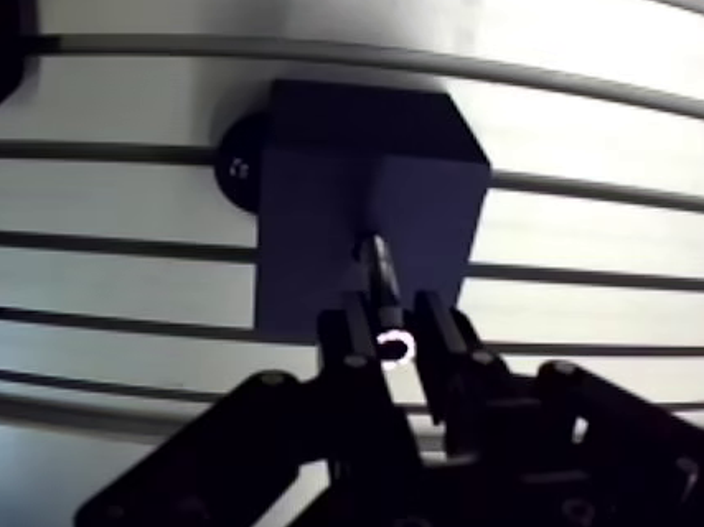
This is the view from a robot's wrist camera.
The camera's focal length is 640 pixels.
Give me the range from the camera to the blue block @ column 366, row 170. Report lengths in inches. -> Somewhere near 7.9 in.
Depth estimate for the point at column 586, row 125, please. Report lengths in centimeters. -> It's 26.9 cm away.
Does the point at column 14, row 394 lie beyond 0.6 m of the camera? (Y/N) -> N.
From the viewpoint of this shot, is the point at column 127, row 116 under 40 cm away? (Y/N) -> Y.
